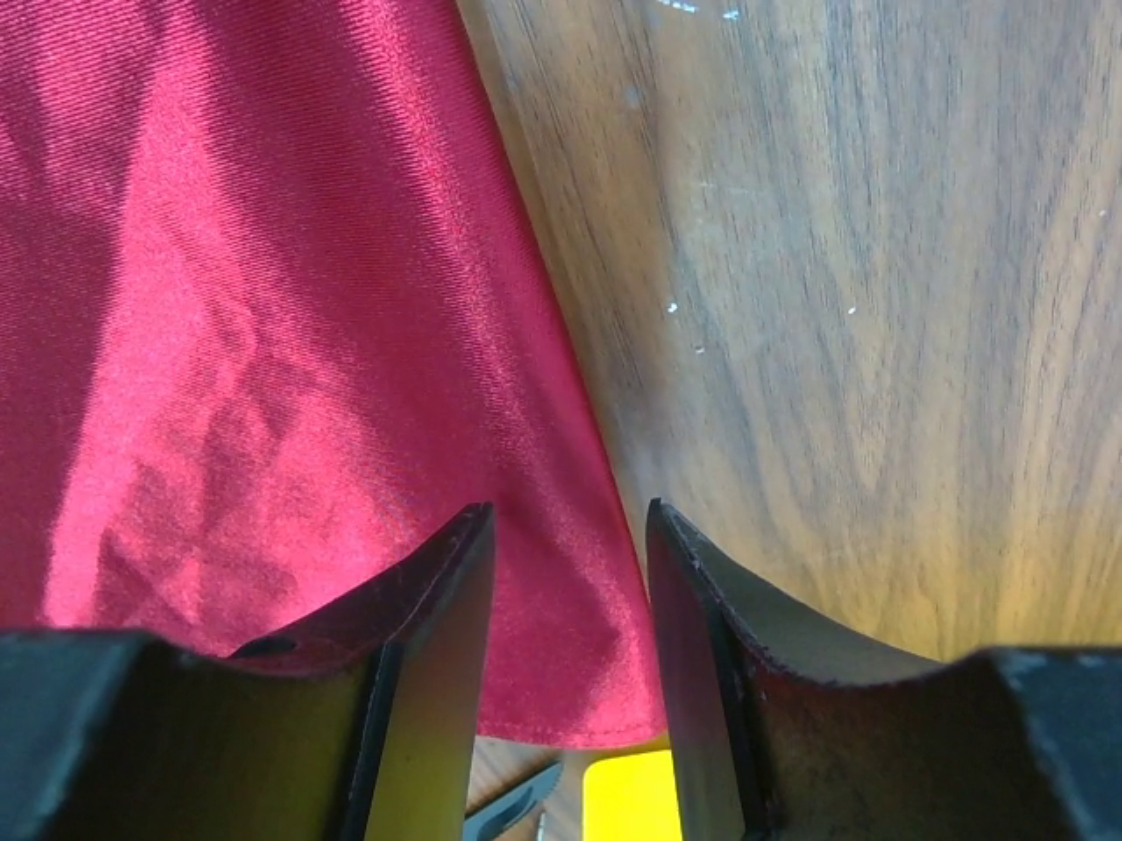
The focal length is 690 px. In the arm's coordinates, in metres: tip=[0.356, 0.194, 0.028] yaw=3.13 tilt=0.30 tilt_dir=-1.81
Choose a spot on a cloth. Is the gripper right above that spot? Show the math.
Cloth: pixel (286, 346)
Going straight down, the gripper lands at: (565, 484)
Offset right in the image ≈ -0.057 m
Offset up in the image ≈ 0.033 m
Image right, in the arm's axes = (cos(yaw), sin(yaw)) = (cos(3.13), sin(3.13)) = (-1.000, 0.012)
Image up, in the arm's axes = (-sin(yaw), cos(yaw)) = (-0.012, -1.000)
Move = offset right × image right + offset up × image up = -0.057 × (-1.000, 0.012) + 0.033 × (-0.012, -1.000) = (0.057, -0.034) m
New position = tip + move = (0.356, 0.194) + (0.057, -0.034) = (0.413, 0.160) m
Distance to move = √(0.057² + (-0.034)²) = 0.066 m
Lined up (within 0.02 m)? 0.066 ≥ 0.02, so no
